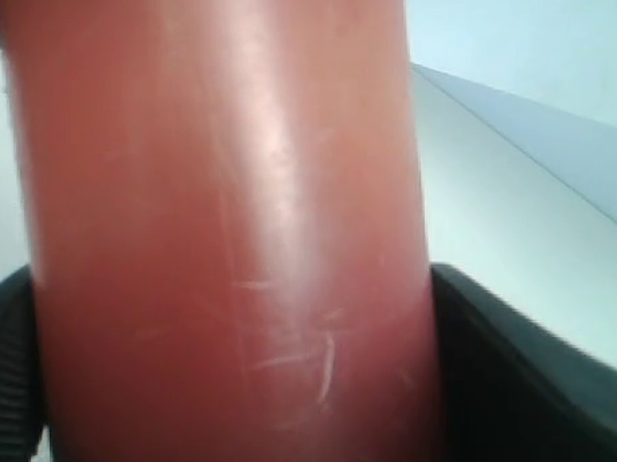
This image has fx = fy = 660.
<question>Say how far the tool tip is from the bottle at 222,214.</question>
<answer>2 in</answer>
